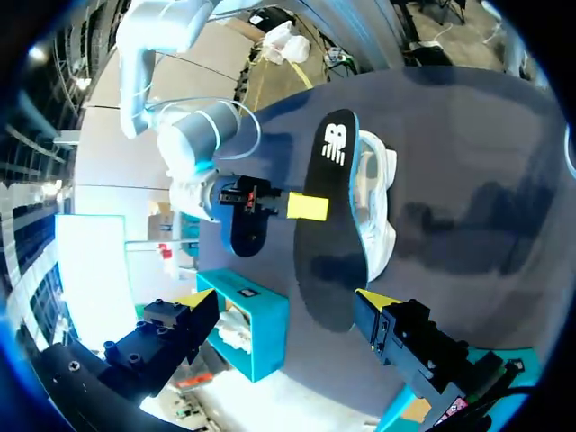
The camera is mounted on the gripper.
Operator: Range to the spot at x=228, y=203?
A: 4.6 centimetres
B: 2.1 centimetres
C: 21.2 centimetres
D: 9.8 centimetres
Robot: C
Operator: Range to the insole near x=331, y=219?
A: 11.8 centimetres
B: 18.6 centimetres
C: 29.3 centimetres
Robot: B
Operator: Range to the spot at x=426, y=279?
A: 29.2 centimetres
B: 51.3 centimetres
Robot: A
Operator: Range to the spot at x=130, y=167?
A: 145.2 centimetres
B: 68.2 centimetres
Robot: A
Operator: Range to the spot at x=353, y=226?
A: 17.0 centimetres
B: 28.1 centimetres
Robot: A
Operator: Range to the spot at x=348, y=338?
A: 39.5 centimetres
B: 19.8 centimetres
Robot: A
Operator: is the camera less than 10 centimetres away from the spot at x=406, y=208
A: Yes
B: No
Robot: B
